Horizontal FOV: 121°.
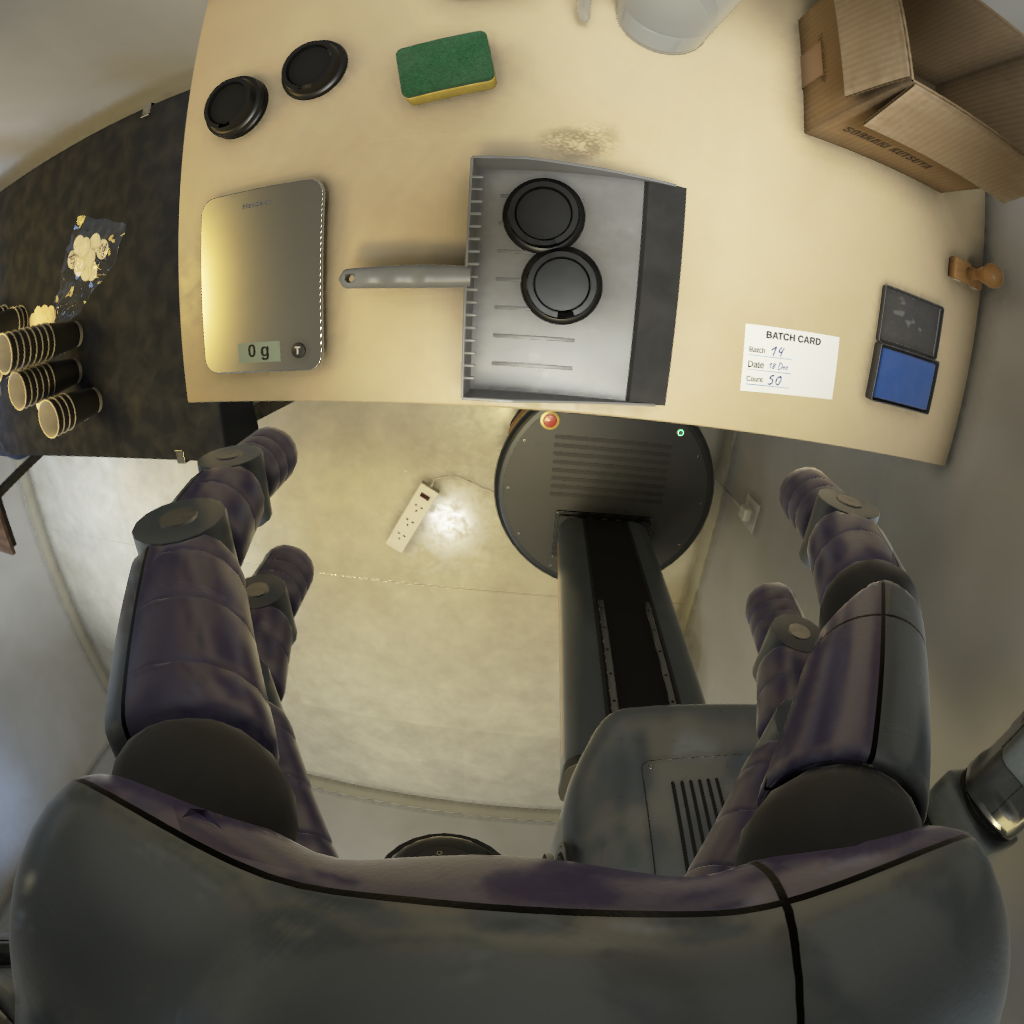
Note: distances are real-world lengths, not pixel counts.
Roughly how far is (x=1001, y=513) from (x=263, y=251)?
93.7cm

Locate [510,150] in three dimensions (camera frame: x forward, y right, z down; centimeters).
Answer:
(40.0, -0.2, -36.8)

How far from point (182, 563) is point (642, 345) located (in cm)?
48.6

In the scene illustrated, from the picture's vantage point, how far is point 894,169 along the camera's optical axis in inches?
13.53

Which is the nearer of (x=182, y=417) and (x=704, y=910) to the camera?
(x=704, y=910)

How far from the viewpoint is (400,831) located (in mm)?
2146

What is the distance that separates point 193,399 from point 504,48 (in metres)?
0.567

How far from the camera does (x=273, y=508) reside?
1.632 metres

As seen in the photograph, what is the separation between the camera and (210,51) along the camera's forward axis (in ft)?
1.071

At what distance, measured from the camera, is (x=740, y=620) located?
47.21 inches

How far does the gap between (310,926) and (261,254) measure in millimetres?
587

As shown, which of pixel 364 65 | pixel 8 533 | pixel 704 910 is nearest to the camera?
pixel 704 910

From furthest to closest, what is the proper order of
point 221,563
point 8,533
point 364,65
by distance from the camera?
point 8,533 > point 364,65 > point 221,563

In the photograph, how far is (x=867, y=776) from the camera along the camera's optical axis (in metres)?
0.037

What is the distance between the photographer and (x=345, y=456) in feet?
5.010

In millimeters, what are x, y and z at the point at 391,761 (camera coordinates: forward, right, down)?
(2228, -622, 1288)

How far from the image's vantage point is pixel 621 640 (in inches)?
32.20

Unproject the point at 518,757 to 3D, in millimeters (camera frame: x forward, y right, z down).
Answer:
(2126, 31, 1177)

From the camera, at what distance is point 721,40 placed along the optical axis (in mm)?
313

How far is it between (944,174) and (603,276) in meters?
0.447

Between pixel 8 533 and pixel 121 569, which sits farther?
pixel 121 569

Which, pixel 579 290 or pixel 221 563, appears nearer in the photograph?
pixel 221 563

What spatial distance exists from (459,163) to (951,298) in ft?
2.061
